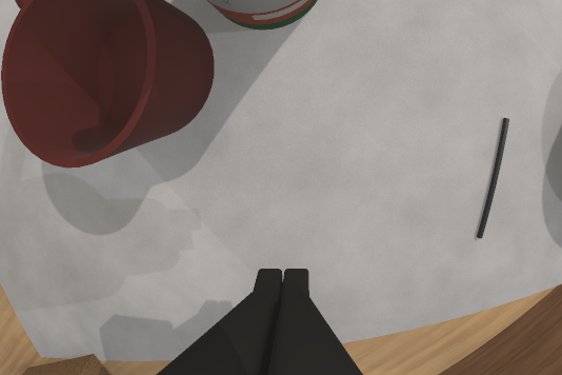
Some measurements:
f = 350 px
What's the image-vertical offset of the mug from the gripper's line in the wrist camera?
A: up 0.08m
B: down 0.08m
A
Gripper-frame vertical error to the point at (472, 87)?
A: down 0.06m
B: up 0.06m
B
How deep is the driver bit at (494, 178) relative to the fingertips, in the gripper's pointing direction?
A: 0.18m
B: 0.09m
B
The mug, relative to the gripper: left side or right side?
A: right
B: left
B
